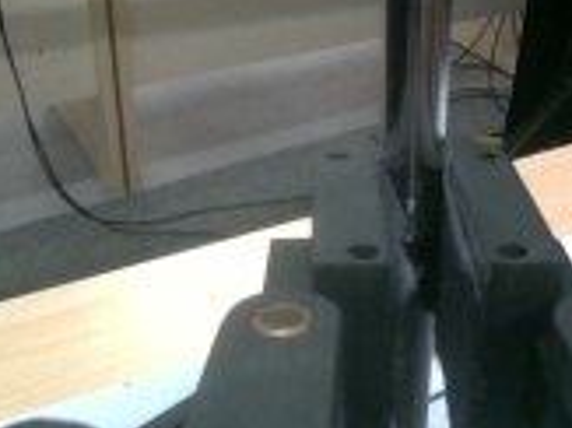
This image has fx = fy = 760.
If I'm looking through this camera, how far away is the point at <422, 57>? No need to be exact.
9 cm.

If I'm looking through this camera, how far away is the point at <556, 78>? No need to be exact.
149 cm.

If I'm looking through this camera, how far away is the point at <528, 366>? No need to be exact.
8 cm.

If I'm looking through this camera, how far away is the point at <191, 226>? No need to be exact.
156 cm.

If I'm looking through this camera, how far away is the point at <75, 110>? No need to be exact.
166 cm.

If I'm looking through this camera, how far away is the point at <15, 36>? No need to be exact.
130 cm.

